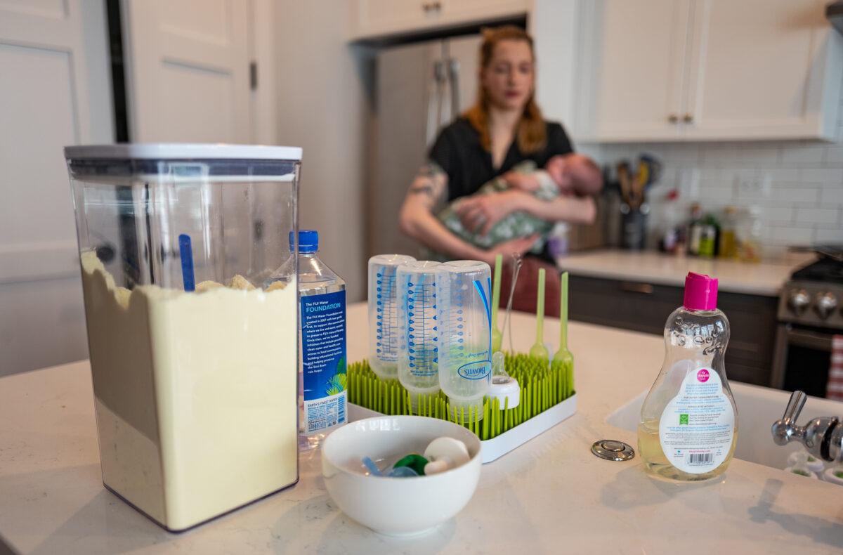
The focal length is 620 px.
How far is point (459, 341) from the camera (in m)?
0.801
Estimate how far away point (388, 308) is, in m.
0.917
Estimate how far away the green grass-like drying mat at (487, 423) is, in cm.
90.5
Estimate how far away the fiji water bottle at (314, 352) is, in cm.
82.3
